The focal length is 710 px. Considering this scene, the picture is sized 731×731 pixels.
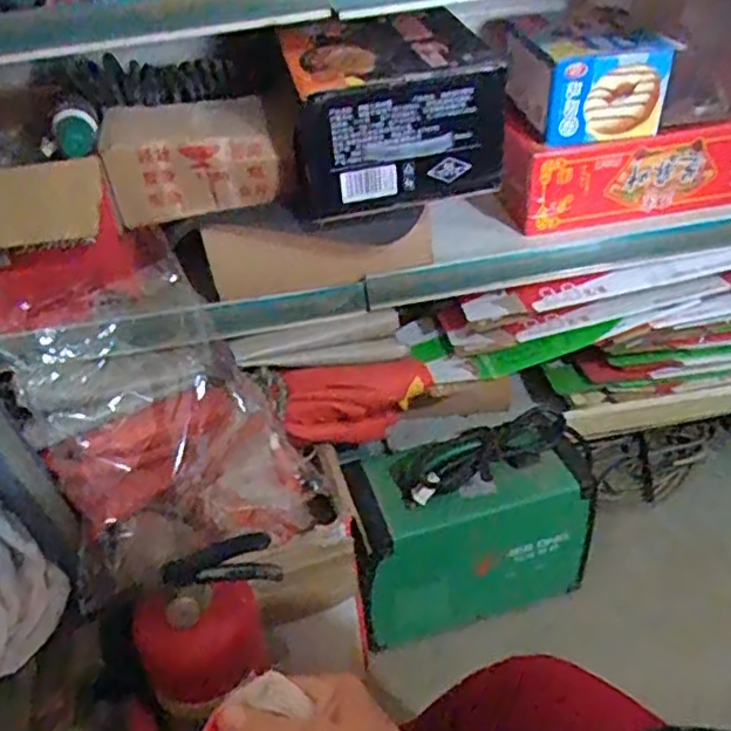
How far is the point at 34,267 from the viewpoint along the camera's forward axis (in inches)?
36.19

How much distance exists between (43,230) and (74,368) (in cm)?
17.2

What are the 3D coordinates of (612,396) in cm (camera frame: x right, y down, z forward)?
(39.3, 4.9, 112.8)

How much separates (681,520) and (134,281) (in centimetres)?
98.7

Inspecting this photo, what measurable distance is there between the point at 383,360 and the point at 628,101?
50.3 cm

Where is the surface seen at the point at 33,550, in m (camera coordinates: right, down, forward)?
(-0.399, 0.222, 0.850)

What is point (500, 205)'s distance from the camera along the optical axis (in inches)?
42.39

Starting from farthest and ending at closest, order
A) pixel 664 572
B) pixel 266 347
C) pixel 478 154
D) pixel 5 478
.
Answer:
pixel 664 572
pixel 266 347
pixel 478 154
pixel 5 478

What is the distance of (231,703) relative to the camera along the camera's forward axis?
35.9 centimetres

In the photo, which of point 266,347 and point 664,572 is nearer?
point 266,347

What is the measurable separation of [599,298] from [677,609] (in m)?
0.49

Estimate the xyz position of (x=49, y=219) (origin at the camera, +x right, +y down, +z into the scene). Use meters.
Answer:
(-0.379, -0.175, 0.849)

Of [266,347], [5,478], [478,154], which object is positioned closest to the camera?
[5,478]

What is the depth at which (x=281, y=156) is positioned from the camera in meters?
0.88

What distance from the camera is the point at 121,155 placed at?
0.87 m

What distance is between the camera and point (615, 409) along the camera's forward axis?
113.0 centimetres

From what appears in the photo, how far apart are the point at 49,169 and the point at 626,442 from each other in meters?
1.06

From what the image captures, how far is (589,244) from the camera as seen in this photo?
1034 millimetres

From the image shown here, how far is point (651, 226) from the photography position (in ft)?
3.46

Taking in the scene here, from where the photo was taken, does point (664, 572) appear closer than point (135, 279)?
No

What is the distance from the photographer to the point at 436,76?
2.542ft

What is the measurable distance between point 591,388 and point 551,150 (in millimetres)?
378

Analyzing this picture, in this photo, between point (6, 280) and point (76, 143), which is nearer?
point (76, 143)
